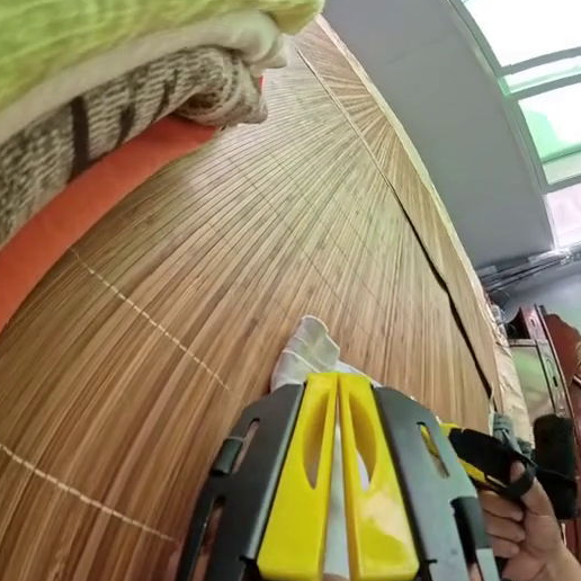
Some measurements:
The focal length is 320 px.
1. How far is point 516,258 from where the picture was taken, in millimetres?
2666 millimetres
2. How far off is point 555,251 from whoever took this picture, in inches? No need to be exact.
96 inches
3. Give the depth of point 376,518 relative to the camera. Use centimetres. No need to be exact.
6 centimetres
